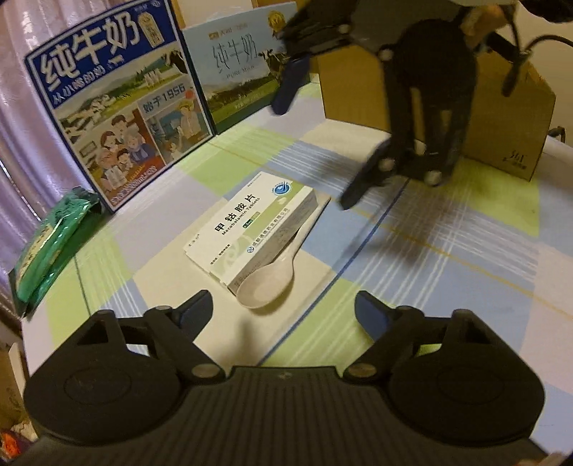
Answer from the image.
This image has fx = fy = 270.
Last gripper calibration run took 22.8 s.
1. So how far away from us is the spot at x=212, y=292 in this picture? No need to be exact.
roughly 23 cm
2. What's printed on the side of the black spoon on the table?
The spoon on the table is white, not black, and I can't see any print on it.
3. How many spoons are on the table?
There is one spoon on the table.
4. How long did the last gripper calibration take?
The last gripper calibration took 22.8 s.
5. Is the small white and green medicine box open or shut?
The medicine box looks shut.
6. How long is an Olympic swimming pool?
50 metres
